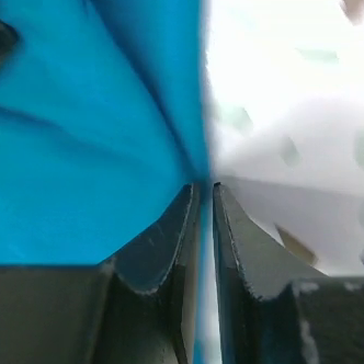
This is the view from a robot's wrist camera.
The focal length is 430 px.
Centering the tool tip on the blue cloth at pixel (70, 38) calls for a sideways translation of 4.6 centimetres left.
